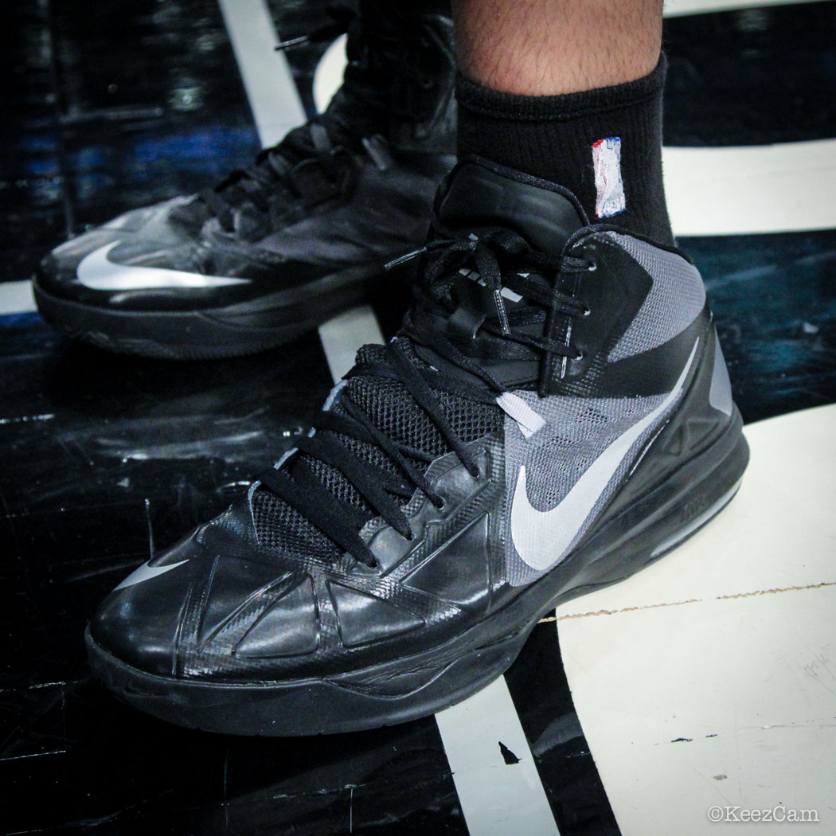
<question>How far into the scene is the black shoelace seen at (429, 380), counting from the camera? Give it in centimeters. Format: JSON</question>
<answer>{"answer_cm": 72}</answer>
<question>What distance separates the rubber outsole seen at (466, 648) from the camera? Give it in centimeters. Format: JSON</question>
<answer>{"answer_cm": 71}</answer>
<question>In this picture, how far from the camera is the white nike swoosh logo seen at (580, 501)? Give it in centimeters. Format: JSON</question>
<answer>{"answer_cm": 72}</answer>
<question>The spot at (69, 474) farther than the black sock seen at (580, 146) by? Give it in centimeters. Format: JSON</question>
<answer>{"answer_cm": 19}</answer>
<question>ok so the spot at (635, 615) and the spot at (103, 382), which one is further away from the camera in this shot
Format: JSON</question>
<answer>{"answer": "spot at (103, 382)"}</answer>
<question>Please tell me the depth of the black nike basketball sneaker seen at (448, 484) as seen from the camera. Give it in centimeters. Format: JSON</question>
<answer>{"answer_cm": 70}</answer>
